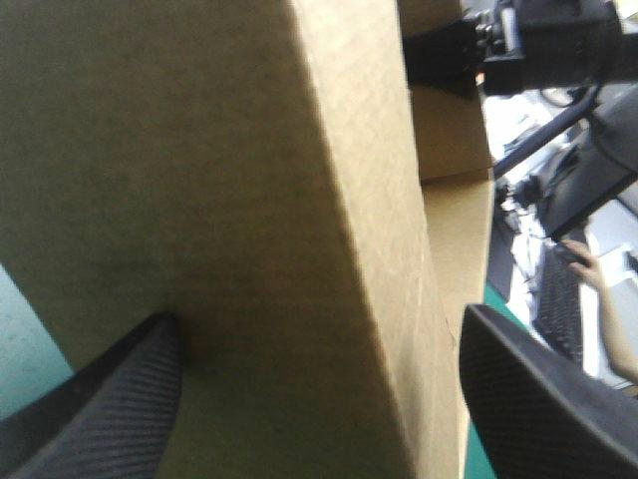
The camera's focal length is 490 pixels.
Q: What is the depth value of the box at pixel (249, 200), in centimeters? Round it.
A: 10 centimeters
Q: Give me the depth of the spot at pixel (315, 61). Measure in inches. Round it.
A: 3 inches
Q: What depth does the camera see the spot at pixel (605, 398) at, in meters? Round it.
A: 0.08 meters
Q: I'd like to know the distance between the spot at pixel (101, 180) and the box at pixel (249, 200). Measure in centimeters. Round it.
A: 4 centimeters
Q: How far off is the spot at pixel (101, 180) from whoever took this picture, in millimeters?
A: 108 millimeters
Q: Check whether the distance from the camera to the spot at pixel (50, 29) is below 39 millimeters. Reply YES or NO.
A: NO
